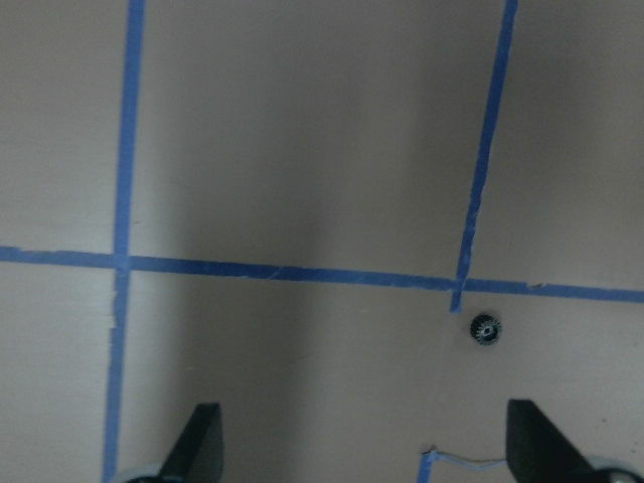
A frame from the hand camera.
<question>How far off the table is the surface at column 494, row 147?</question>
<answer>0 mm</answer>
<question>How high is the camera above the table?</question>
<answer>328 mm</answer>
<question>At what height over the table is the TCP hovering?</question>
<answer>184 mm</answer>
